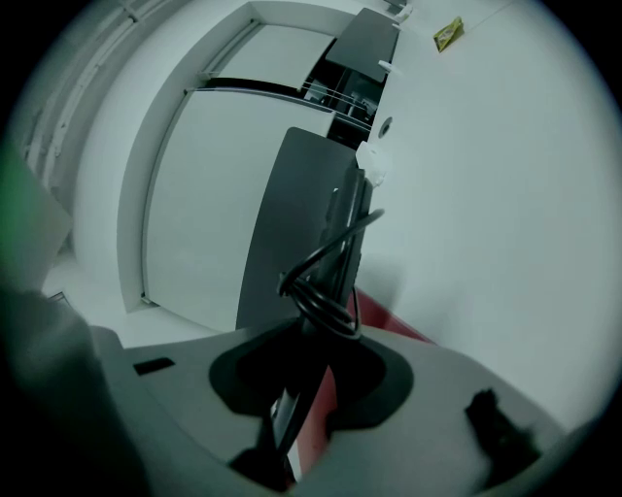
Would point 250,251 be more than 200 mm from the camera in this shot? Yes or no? Yes.
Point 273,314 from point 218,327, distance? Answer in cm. About 48.4 cm.
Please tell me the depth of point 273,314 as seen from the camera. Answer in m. About 0.497 m.
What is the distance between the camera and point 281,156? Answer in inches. About 15.0 in.
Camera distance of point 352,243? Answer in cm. About 8.7 cm.
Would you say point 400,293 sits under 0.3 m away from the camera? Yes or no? Yes.
